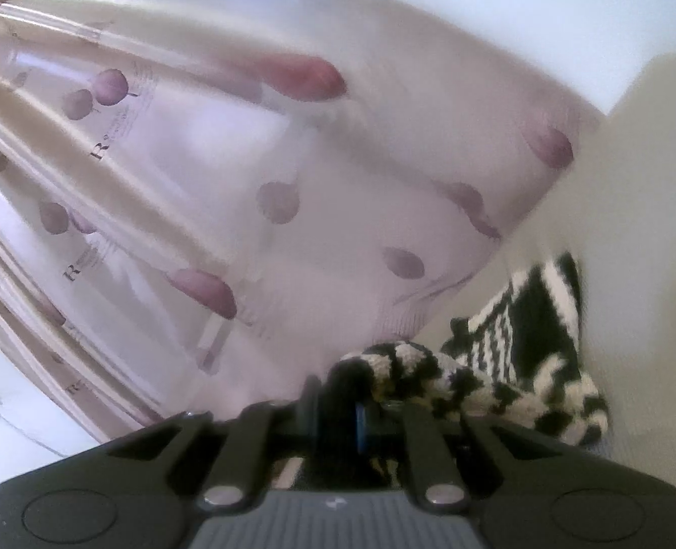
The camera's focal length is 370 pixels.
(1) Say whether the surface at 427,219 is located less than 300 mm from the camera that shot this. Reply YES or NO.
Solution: NO.
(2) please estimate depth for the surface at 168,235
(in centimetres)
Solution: 64.5
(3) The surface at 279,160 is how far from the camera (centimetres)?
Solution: 57.7
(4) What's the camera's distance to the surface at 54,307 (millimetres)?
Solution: 891
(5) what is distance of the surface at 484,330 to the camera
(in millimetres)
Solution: 392
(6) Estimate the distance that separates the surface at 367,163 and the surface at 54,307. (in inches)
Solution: 39.3
